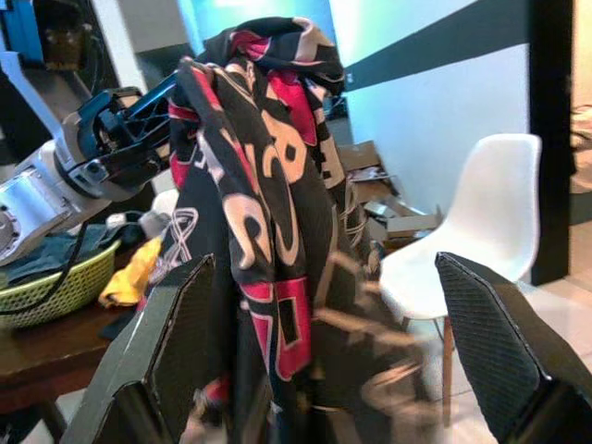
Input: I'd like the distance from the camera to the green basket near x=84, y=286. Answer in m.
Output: 0.63 meters
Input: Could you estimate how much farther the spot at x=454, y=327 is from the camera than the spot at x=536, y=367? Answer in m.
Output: 0.03 meters
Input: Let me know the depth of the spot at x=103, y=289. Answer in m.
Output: 0.68 meters
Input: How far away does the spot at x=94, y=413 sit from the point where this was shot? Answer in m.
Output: 0.06 meters
